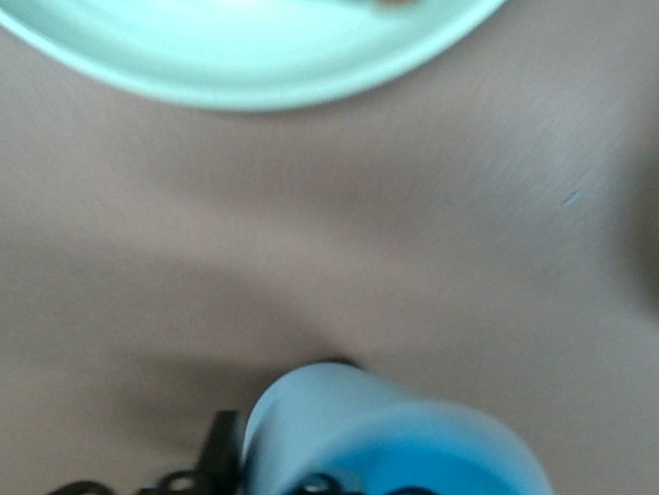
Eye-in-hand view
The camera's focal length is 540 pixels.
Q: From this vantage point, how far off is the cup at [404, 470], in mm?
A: Roughly 180 mm
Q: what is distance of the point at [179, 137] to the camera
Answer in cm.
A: Roughly 17.0 cm
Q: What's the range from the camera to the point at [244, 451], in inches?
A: Roughly 6.7 in
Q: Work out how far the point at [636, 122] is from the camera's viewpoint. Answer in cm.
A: Roughly 18.7 cm
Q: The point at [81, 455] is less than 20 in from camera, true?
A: Yes
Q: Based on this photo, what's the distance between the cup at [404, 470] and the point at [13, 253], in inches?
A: Roughly 5.9 in
